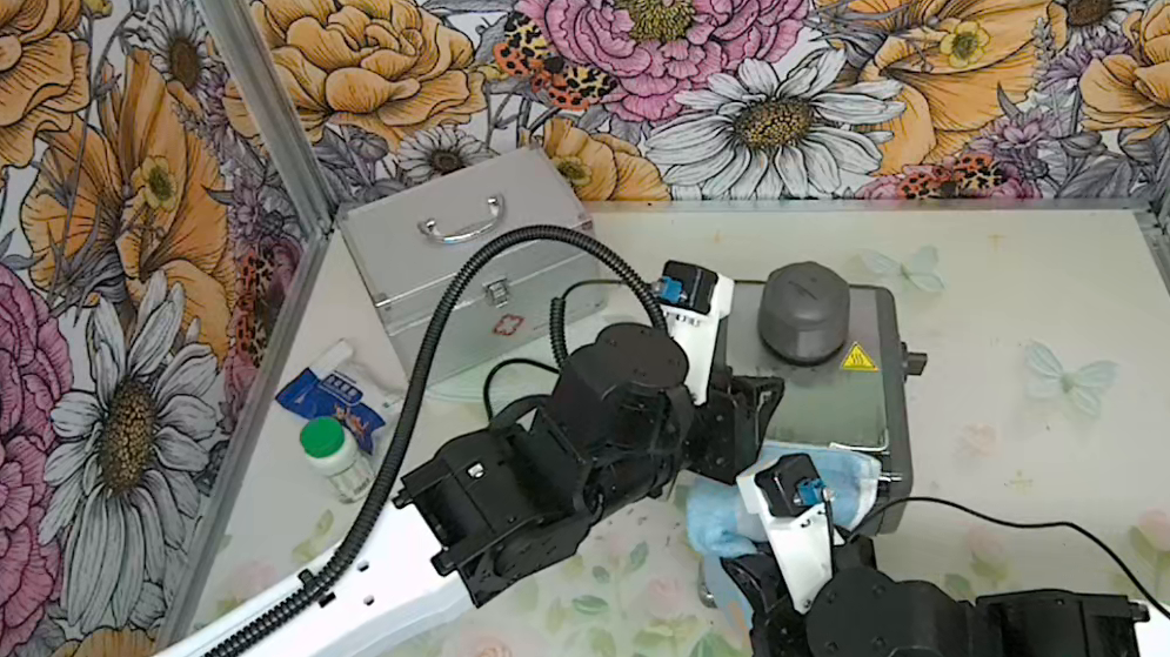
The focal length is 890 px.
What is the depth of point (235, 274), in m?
1.07
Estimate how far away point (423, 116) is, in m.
1.17
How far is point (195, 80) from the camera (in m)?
0.99
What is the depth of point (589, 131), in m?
1.18
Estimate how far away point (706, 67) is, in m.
1.10
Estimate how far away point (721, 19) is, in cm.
105.2
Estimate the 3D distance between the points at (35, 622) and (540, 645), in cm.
42.0
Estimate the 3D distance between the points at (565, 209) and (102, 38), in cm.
46.5
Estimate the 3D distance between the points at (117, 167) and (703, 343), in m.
0.63
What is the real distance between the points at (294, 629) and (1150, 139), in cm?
115.5
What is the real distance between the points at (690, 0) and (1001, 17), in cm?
36.5
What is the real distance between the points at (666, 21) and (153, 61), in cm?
54.2
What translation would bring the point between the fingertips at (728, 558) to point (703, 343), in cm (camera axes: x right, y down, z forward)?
-1.8, -16.1, -5.3
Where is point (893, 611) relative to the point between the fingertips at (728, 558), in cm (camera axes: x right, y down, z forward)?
8.0, -3.5, -20.3
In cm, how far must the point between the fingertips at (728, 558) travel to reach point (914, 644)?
23.7
